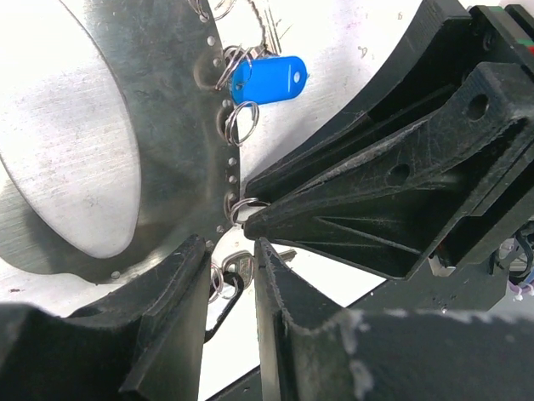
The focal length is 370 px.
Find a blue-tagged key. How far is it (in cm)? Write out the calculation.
Position in the image: (267, 79)
Endpoints: (266, 58), (271, 102)
Size in pixels = sqrt((271 - 266)**2 + (102 - 58)**2) = 44 px
Physical size ~ 2.2 cm
Depth = focal length * physical size / size in pixels = 370 * 2.2 / 44 = 18.5 cm
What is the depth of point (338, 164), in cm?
15.2
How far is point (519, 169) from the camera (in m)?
0.113
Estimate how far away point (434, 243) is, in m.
0.147
